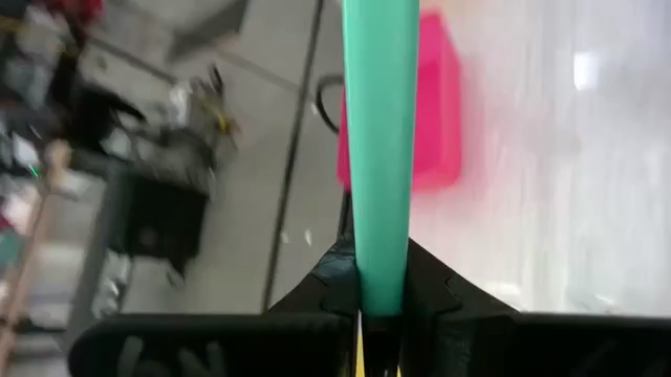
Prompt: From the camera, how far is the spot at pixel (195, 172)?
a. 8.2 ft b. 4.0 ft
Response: a.

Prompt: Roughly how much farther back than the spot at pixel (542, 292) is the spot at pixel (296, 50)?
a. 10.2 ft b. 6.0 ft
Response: b.

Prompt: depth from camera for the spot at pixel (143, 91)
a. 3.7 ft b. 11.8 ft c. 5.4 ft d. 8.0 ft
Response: d.

